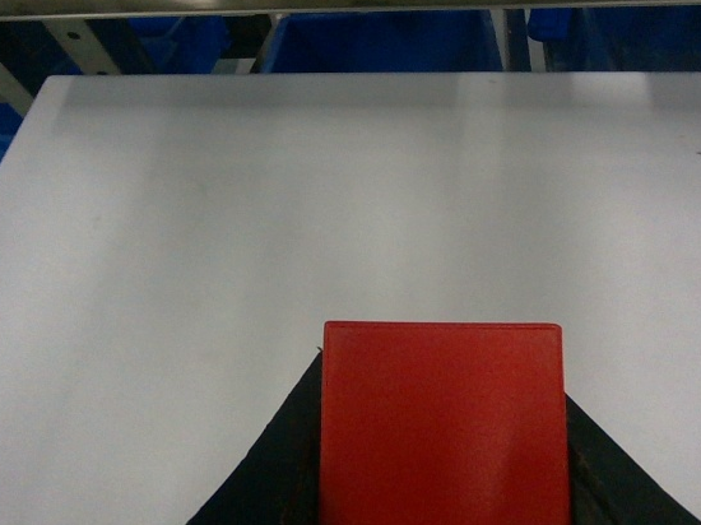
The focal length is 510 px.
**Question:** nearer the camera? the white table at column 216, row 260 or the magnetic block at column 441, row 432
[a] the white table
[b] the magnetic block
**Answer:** b

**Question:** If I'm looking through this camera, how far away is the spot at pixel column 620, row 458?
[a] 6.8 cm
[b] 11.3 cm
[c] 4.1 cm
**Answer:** a

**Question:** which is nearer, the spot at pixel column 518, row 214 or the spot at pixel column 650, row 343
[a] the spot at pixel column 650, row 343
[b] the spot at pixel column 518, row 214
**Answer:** a

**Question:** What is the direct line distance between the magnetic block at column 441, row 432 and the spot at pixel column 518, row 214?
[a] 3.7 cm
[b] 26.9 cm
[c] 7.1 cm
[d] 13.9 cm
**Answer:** b

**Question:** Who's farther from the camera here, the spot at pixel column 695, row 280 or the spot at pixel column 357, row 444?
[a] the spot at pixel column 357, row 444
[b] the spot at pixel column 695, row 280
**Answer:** b

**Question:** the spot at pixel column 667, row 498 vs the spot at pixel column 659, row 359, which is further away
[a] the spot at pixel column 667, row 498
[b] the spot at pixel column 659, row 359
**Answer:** b

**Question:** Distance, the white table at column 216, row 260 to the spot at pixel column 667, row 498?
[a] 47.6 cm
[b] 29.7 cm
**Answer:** b

